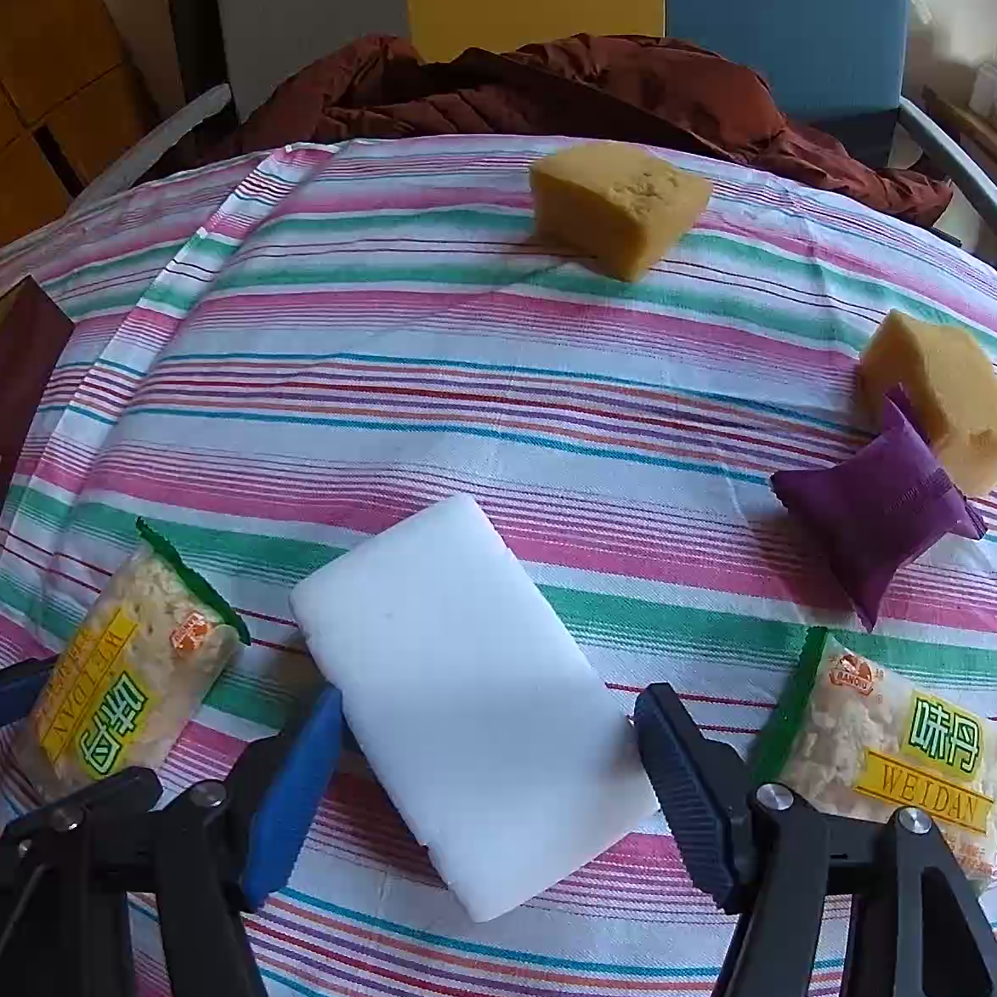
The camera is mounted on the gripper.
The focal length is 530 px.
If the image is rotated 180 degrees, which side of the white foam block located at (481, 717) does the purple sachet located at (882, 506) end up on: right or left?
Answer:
left
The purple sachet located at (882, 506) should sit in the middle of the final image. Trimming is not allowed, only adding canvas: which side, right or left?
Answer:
right
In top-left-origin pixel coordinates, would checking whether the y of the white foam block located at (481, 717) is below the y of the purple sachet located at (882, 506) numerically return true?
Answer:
no
